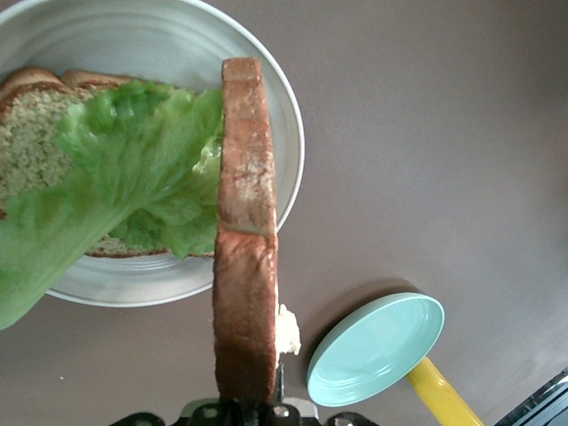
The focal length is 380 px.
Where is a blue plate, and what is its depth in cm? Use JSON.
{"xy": [383, 340], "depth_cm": 49.9}
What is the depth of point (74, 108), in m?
0.183
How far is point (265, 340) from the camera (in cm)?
10.8
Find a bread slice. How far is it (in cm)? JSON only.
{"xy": [22, 159], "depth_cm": 18.9}
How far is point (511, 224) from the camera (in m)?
0.469
